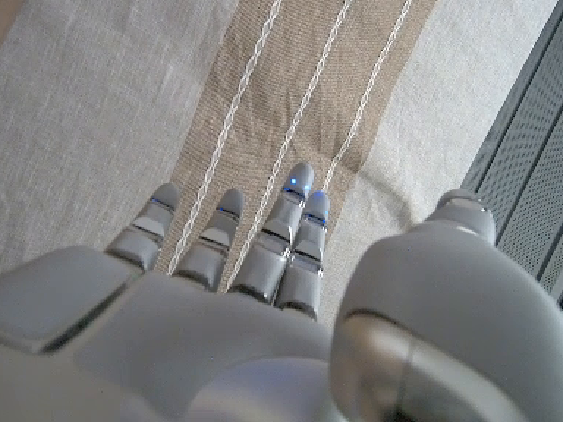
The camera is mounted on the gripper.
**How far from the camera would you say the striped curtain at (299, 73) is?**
About 56.6 cm

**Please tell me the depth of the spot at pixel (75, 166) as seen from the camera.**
About 47.9 cm

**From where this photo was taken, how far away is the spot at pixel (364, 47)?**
About 60.1 cm

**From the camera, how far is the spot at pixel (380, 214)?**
About 69.0 cm

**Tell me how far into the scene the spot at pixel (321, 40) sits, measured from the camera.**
About 57.0 cm

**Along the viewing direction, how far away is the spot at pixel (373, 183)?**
About 66.2 cm

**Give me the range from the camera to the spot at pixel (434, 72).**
About 66.5 cm

